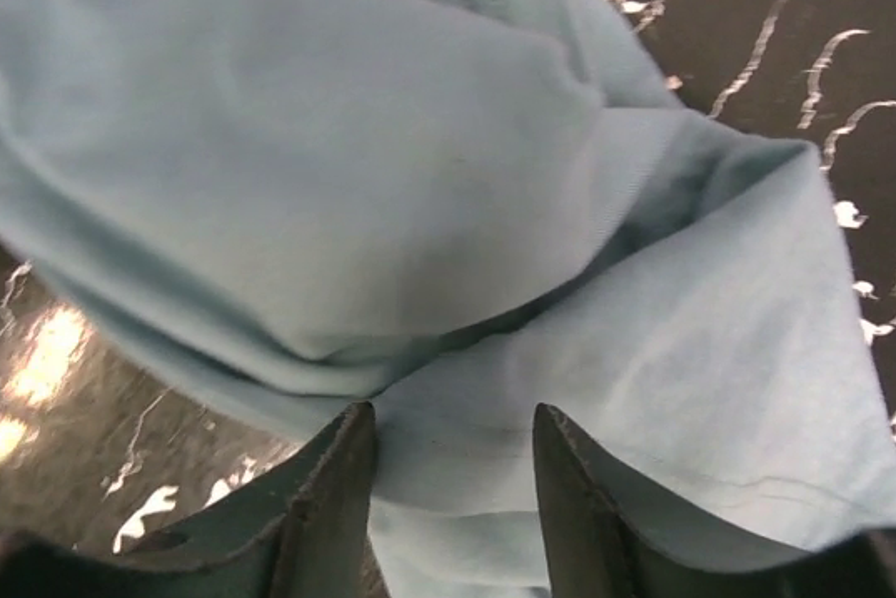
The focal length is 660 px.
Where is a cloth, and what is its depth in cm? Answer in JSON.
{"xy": [327, 169], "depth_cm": 14.3}
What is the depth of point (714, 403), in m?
0.180
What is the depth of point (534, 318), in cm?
16.1
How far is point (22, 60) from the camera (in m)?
0.142
